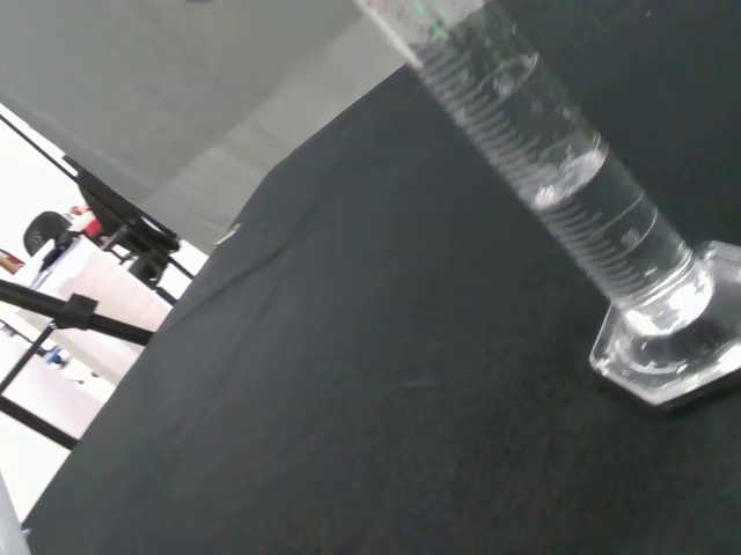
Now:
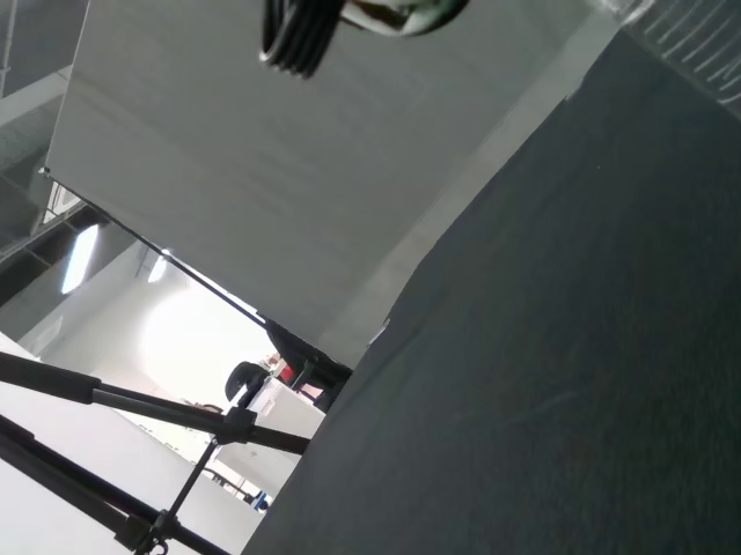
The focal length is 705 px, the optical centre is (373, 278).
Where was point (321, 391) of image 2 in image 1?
[132, 253]
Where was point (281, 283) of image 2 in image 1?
[105, 143]
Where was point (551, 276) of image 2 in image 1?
[416, 257]
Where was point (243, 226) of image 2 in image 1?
[67, 74]
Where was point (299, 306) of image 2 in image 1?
[122, 170]
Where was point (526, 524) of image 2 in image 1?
[394, 477]
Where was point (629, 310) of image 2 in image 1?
[481, 321]
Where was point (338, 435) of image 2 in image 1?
[191, 339]
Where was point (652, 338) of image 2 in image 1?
[497, 354]
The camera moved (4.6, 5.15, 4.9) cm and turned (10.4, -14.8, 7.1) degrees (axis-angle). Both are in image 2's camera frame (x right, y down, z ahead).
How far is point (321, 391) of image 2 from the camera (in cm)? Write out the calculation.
Match in image 1: (132, 253)
Lens distortion: small
Without the rotation = (132, 253) rotated by (-10.4, 14.8, -7.1) degrees = (328, 398)
Shift in x = 328 - 321 = 7 px, too small to triangulate
Estimated depth ≈ 367.2 cm
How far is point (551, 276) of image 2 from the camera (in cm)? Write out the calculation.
Match in image 1: (416, 257)
Lens distortion: small
Without the rotation = (416, 257) rotated by (-10.4, 14.8, -7.1) degrees = (613, 371)
Shift in y = 371 - 276 = 95 px
Pixels from centre = 371 - 278 = 93 px
Depth = (focal length × move down - pixels from centre × move ahead) / shift = (705 × 5.15 - 93 × 4.9) / 95 = (3630.75 - 455.7) / 95 = 3175.05 / 95 = 33.4 cm
